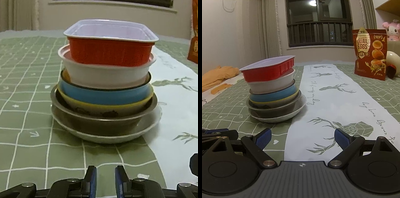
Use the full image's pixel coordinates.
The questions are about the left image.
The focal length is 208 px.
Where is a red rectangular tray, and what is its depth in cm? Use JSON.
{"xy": [110, 50], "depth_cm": 23.6}
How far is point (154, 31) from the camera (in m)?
2.253
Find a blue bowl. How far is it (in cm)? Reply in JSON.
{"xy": [104, 96], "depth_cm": 27.3}
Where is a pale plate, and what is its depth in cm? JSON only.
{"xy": [148, 126], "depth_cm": 30.4}
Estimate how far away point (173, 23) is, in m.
2.191
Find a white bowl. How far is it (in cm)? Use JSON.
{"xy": [106, 74], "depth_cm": 25.7}
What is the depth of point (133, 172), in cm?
26.2
